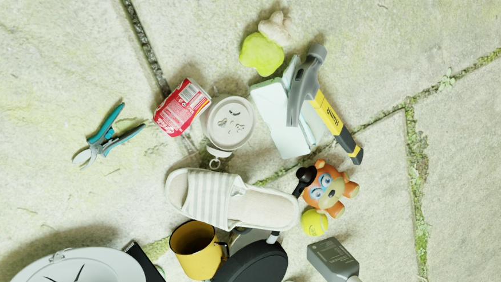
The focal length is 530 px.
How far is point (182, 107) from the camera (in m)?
0.923
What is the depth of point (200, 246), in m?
1.073
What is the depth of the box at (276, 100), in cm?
107.3
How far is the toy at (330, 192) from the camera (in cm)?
119.4
